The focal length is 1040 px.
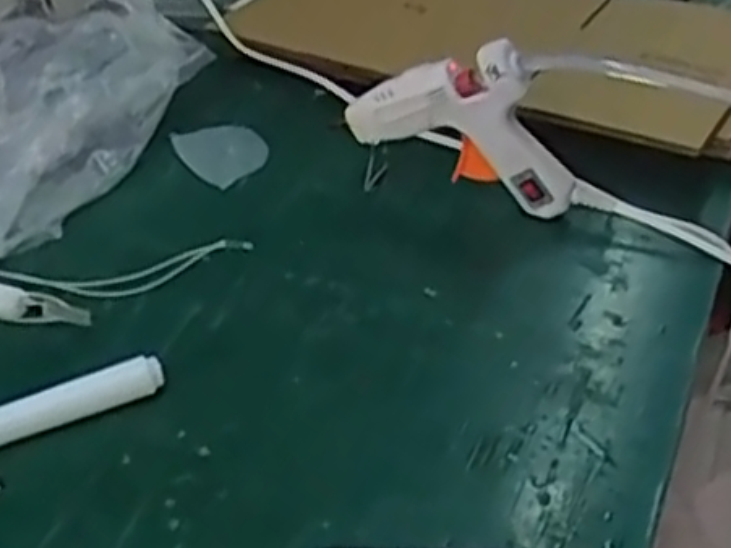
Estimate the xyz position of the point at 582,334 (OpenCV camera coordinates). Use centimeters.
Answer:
(11.8, 3.3, 56.0)

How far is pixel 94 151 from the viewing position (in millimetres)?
711

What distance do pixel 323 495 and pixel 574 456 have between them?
0.392 ft

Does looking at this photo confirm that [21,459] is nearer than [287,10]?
Yes

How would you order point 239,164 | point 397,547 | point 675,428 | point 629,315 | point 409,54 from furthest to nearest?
point 409,54
point 239,164
point 629,315
point 675,428
point 397,547

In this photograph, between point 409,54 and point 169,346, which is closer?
point 169,346

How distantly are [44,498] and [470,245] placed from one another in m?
0.279

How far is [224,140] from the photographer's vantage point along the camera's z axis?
0.748 meters

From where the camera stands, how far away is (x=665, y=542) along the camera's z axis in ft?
2.291

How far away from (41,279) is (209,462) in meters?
0.177

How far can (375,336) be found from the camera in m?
0.562

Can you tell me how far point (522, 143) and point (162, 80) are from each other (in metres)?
0.264

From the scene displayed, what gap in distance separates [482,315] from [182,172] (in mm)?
259

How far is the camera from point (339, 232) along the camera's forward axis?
0.647 meters

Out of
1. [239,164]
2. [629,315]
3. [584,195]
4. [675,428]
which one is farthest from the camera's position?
[239,164]

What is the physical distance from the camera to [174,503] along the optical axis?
0.483 m

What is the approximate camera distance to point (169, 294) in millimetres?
606

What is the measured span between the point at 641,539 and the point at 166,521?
212mm

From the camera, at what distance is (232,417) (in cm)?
52.2

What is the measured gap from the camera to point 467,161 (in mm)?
646

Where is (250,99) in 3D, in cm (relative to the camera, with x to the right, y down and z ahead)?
(-8.6, -13.1, 78.9)

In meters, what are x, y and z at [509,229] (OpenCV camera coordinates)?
(0.089, -0.027, 0.636)

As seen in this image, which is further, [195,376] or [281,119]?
[281,119]
